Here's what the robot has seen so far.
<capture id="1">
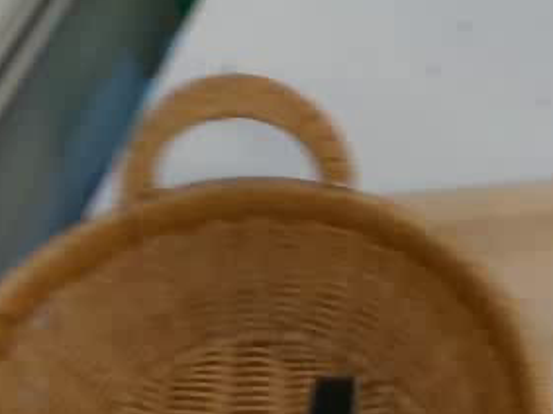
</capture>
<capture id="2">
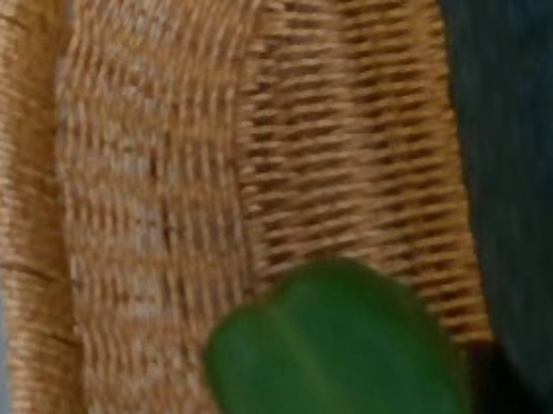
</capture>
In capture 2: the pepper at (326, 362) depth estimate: 303mm
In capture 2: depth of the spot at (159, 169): 362mm
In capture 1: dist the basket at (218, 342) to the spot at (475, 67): 235mm
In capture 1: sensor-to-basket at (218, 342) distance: 577mm
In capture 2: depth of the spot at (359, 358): 303mm
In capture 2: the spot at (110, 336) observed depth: 331mm
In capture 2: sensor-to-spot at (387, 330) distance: 307mm
